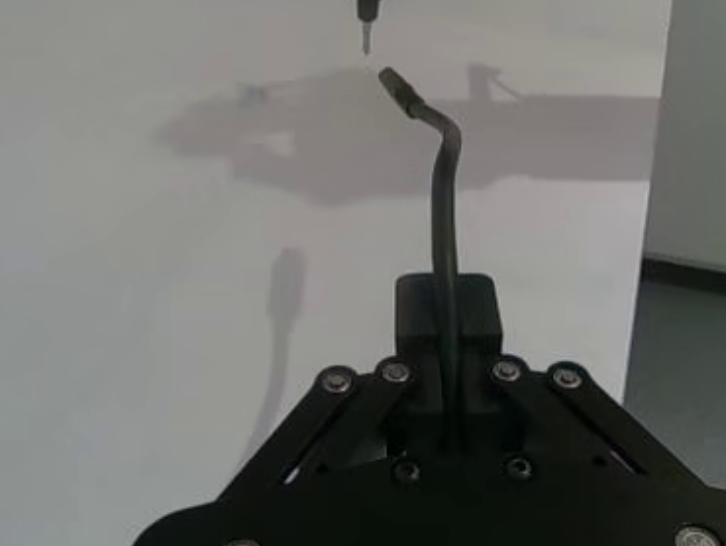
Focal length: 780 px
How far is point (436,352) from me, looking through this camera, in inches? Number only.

6.3

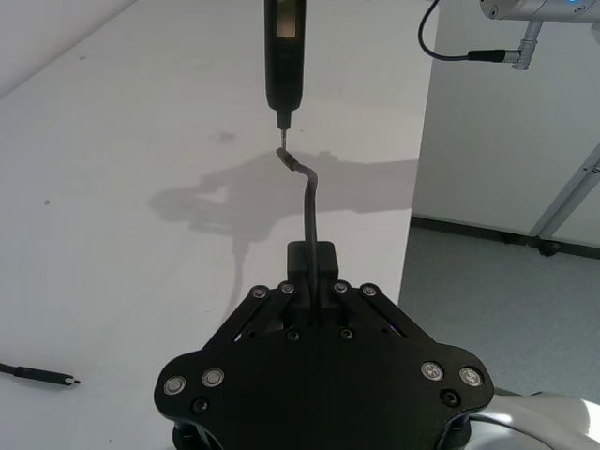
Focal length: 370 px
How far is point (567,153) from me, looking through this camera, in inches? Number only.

39.5

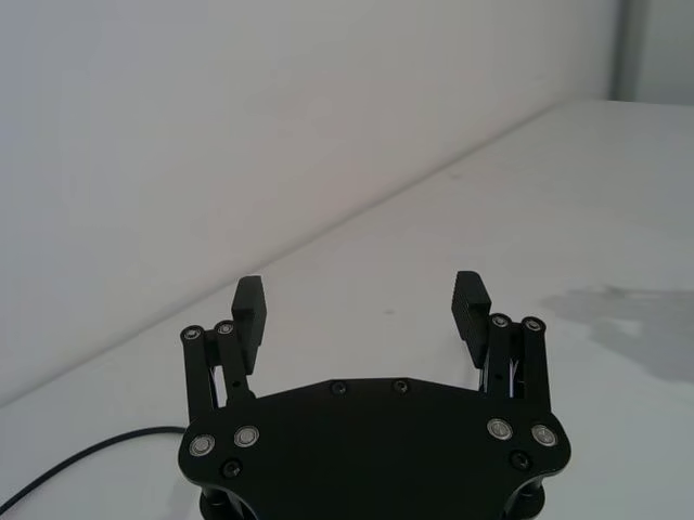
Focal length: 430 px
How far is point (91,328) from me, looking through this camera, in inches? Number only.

17.1

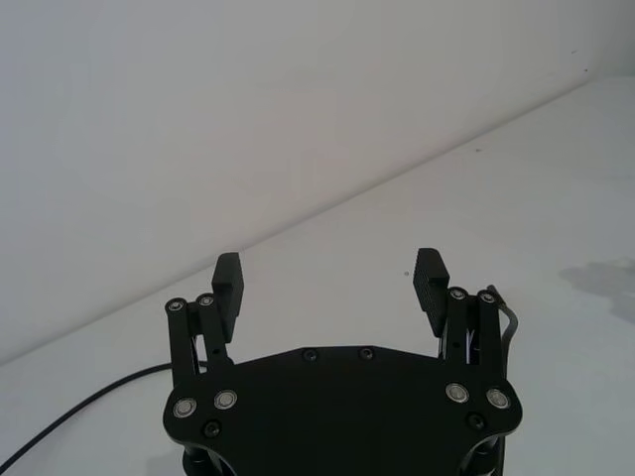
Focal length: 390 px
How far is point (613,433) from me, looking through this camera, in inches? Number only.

9.6

